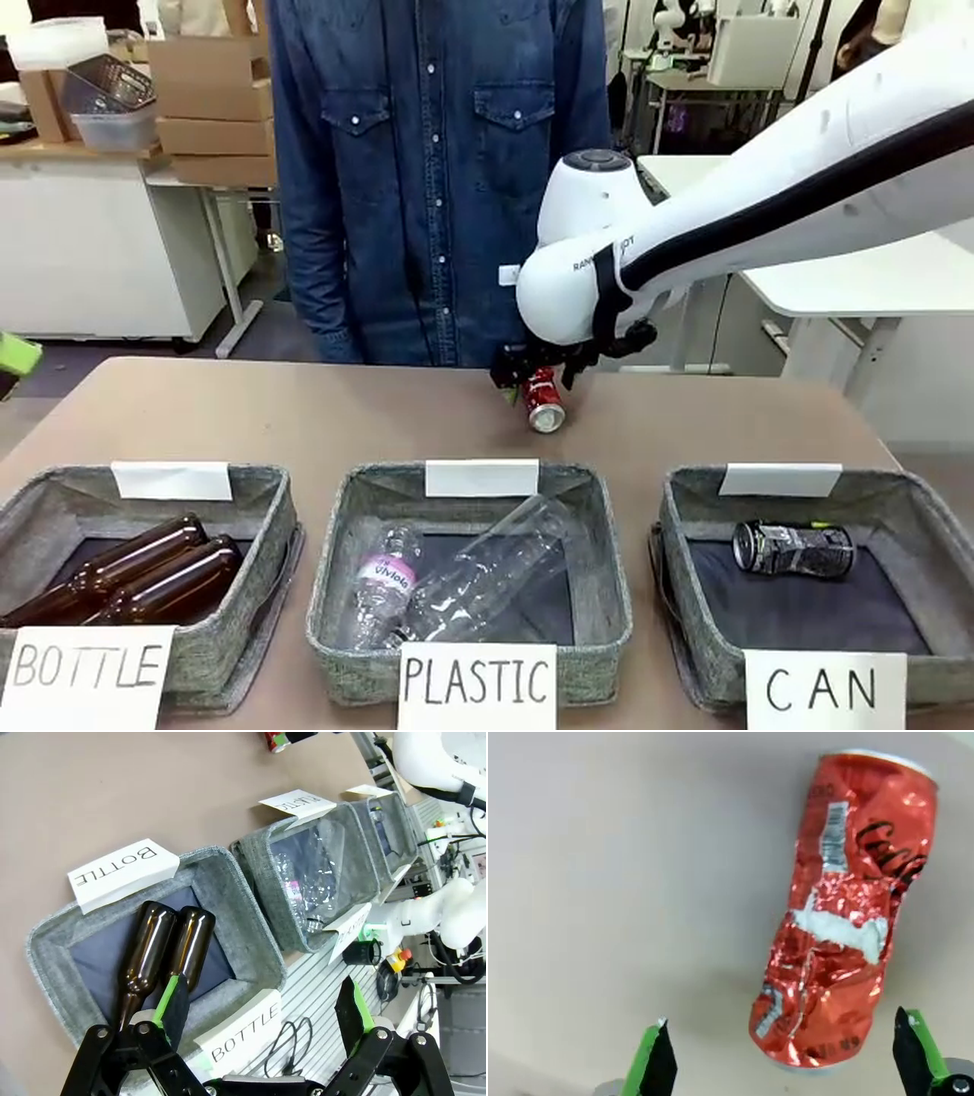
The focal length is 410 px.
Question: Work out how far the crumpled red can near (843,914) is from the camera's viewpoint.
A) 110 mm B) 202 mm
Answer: A

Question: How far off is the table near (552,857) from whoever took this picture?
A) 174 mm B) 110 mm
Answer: A

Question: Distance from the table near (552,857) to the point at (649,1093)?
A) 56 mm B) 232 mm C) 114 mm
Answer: C

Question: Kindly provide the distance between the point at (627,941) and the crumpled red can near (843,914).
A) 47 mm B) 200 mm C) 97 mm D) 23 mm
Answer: C

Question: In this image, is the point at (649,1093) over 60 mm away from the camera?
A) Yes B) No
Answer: A

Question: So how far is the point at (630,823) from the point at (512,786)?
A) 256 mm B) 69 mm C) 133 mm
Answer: B

